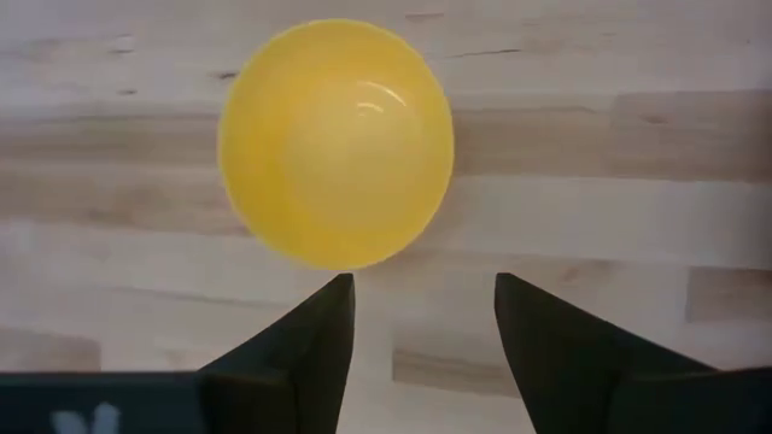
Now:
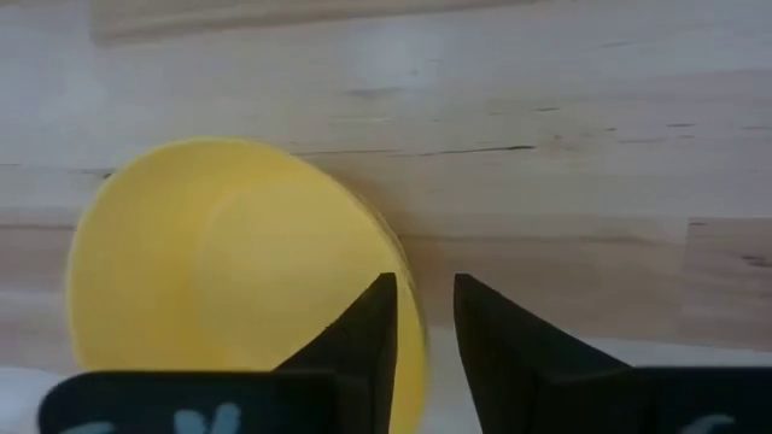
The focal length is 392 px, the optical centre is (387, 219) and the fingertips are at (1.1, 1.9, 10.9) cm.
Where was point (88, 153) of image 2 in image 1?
[216, 59]
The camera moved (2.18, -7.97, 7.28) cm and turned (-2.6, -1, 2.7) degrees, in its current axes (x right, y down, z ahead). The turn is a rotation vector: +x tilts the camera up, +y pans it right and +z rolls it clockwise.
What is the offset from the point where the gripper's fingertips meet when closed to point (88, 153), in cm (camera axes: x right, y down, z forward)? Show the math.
Match in image 1: (216, 59)
Lens distortion: small
With the camera's turn undone = (216, 59) rotated by (2.6, 1, -2.7) degrees = (213, 47)
Disparity in x = 213 - 88 = 125 px
Pixels from centre = 213 - 387 = -174 px
Depth = (focal length * move right - pixels from centre * move ahead) / disparity = (392 * 2.18 - (-174) * 7.28) / 125 = (854.56 - (-1266.72)) / 125 = 2121.28 / 125 = 17.0 cm
Right of the camera = (x - centre x) * depth / focal length = (88 - 387) * 17.0 / 392 = -13.0 cm
Down from the camera = (y - centre y) * depth / focal length = (153 - 219) * 17.0 / 392 = -2.9 cm
From the fingertips = (right, down, depth) - fingertips = (-13.0, -2.9, 17.0) - (1.1, 1.9, 10.9) = (-14.1, -4.8, 6.1) cm
Between the fingers? no
